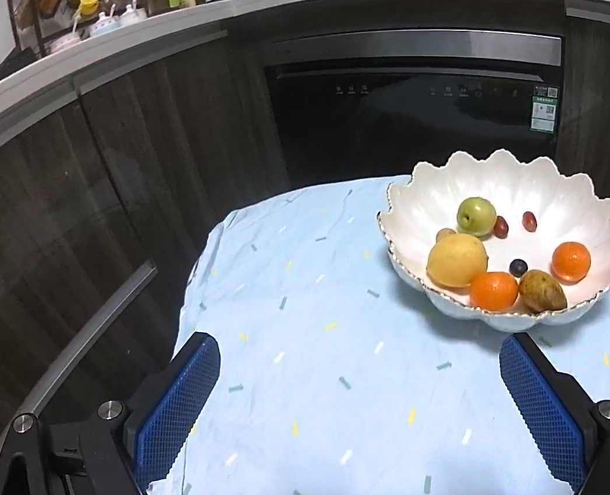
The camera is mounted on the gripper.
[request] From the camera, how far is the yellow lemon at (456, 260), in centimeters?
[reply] approximately 31.4 cm
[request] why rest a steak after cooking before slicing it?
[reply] Resting lets the juices settle and thicken so less runs out when you cut it.
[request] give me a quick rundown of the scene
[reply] A kitchen table with a light blue cloth has a white scalloped bowl of mixed fruit on its right side. Behind it are dark wood-look cabinets and a black built-in appliance. Two blue-padded gripper fingers show at the bottom of the frame, with nothing between them but tablecloth.
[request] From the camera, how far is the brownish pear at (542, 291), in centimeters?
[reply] approximately 24.6 cm
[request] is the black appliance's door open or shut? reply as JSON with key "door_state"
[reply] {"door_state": "shut"}
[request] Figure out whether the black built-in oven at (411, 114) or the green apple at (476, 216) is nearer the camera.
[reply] the green apple
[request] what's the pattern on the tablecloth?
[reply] scattered short confetti-like dashes
